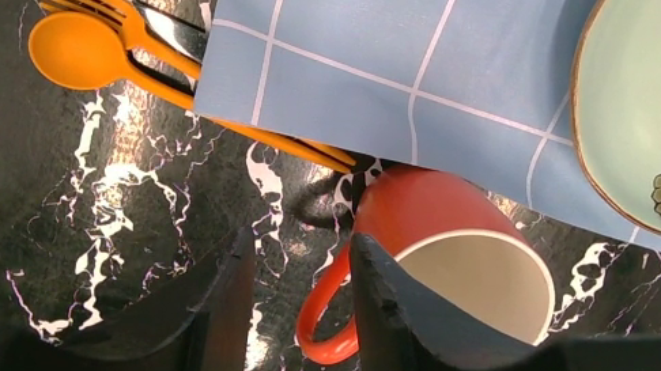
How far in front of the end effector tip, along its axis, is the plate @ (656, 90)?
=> Approximately 14.4 cm.
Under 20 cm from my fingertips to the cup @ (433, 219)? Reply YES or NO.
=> YES.
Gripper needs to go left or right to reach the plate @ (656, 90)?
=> Right.
